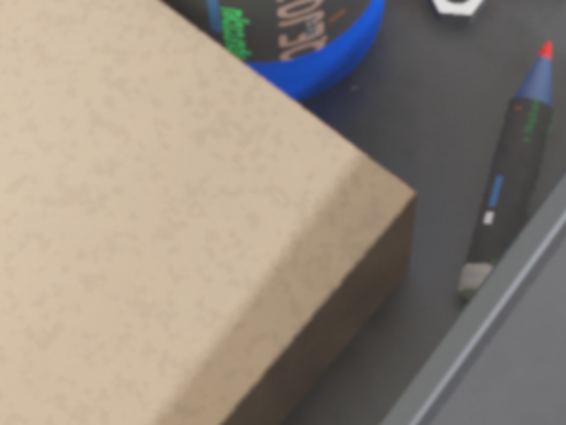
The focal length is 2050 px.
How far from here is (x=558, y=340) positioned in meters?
0.576

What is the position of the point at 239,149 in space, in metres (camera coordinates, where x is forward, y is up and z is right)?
(0.653, 0.020, -0.014)

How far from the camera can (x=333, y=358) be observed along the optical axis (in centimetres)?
71.2

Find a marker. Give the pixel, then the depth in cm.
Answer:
(512,174), 71.8 cm

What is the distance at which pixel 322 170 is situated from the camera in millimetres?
650

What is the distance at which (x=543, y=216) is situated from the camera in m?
0.525

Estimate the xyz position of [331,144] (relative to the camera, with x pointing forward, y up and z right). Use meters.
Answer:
(0.653, 0.022, 0.015)

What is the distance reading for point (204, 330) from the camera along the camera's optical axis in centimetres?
63.4

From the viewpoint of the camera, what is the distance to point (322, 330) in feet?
2.175

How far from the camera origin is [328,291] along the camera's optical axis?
0.638m

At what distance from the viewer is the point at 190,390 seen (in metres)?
0.628
